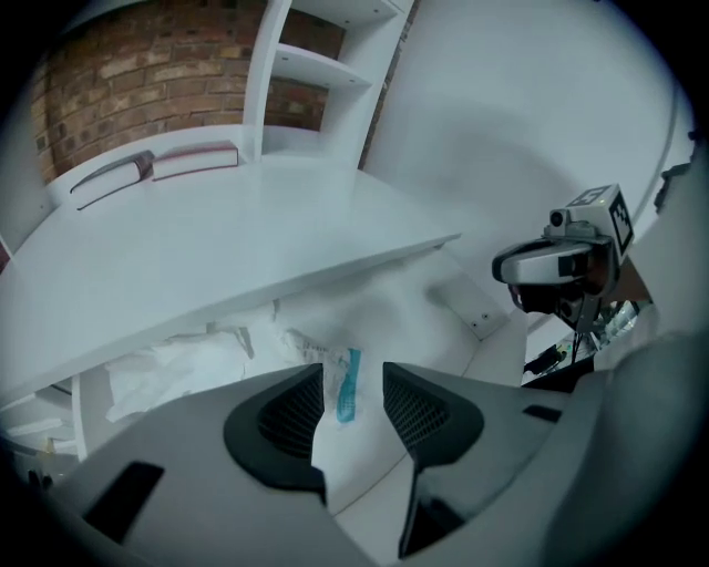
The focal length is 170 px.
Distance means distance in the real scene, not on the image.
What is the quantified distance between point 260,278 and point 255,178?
0.724ft

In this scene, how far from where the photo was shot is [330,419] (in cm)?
15.4

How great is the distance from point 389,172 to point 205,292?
2.898 ft

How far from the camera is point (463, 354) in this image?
0.26 m

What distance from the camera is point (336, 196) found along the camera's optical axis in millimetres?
232

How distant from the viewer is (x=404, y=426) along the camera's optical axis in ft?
0.24

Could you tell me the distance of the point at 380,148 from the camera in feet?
2.29

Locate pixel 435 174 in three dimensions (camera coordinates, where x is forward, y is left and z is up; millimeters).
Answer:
(584, -333, 450)

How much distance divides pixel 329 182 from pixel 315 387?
30.8 centimetres

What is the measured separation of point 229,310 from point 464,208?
75.9cm

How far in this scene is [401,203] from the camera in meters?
0.30

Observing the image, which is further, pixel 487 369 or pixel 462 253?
pixel 462 253

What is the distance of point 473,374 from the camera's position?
208mm

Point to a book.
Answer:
(194, 161)

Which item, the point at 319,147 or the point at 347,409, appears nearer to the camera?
the point at 347,409

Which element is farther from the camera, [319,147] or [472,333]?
[319,147]

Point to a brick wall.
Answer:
(134, 90)

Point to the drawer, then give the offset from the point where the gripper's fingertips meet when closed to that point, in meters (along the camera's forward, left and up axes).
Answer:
(443, 305), offset (0.211, -0.174, 0.009)

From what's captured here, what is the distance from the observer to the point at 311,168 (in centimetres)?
32.2

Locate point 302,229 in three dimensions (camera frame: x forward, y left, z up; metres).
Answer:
(0.149, 0.048, 0.050)
